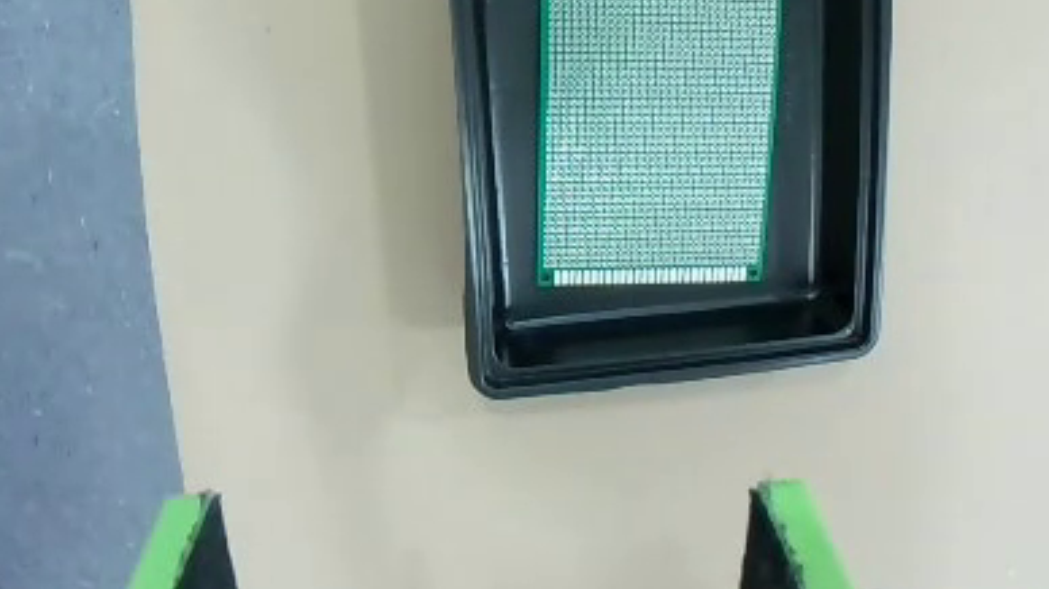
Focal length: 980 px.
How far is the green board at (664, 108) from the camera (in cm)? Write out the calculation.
Real size: about 7.9 cm
Edges: (542, 107), (775, 110)
Apparent size = sqrt((775 - 542)^2 + (110 - 107)^2) = 233 px
Depth = focal length * real size / apparent size = 980 * 7.9 / 233 = 33.2 cm
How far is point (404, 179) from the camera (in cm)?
31.8
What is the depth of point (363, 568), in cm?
36.3
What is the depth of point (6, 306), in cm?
123.4
